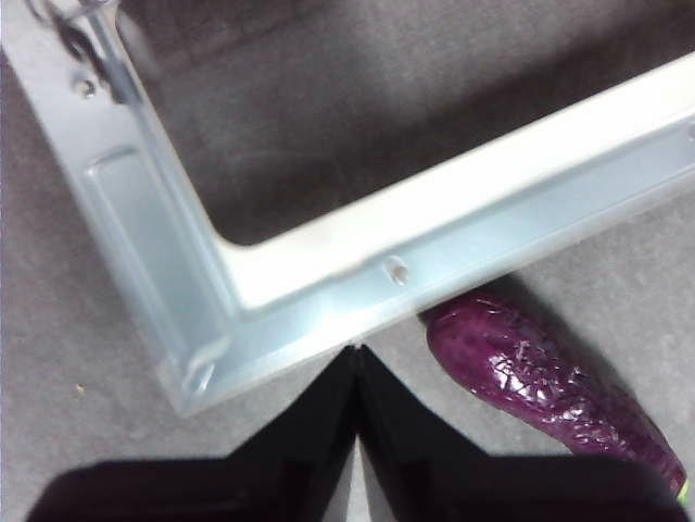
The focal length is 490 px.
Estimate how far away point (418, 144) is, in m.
0.21
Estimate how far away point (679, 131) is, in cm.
17.2
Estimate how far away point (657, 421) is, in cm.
24.9
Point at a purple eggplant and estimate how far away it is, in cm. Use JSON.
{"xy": [493, 348], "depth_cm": 19.3}
